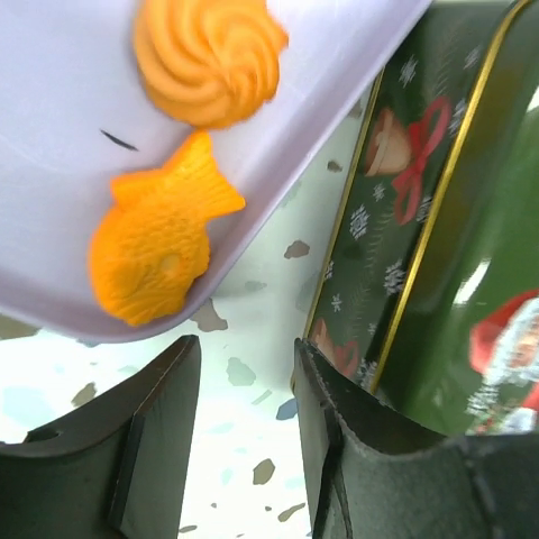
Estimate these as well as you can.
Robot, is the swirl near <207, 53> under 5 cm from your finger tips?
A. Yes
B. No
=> B
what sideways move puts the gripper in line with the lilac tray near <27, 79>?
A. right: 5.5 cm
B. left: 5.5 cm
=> B
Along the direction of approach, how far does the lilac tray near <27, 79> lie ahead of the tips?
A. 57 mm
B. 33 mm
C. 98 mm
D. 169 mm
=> B
